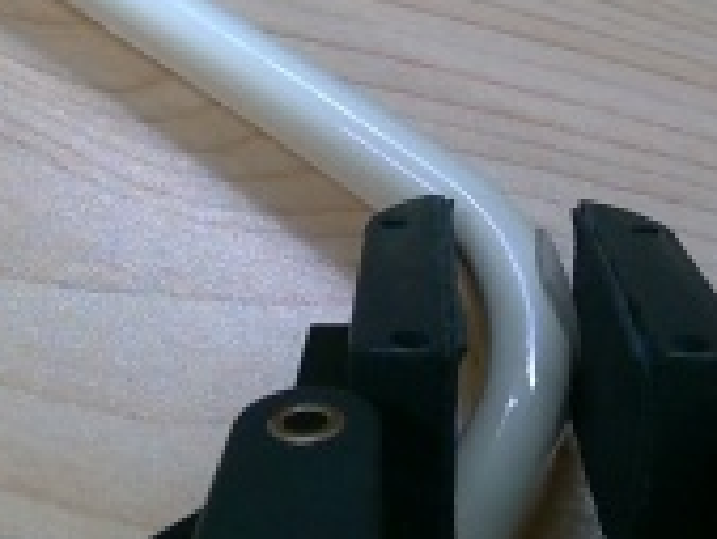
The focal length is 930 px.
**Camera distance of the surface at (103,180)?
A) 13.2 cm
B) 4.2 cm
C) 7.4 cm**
A)

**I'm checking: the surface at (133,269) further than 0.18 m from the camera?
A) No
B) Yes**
A)

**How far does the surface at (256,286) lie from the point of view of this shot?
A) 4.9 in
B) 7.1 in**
A)

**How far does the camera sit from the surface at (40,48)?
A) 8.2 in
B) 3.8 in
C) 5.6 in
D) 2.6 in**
C)

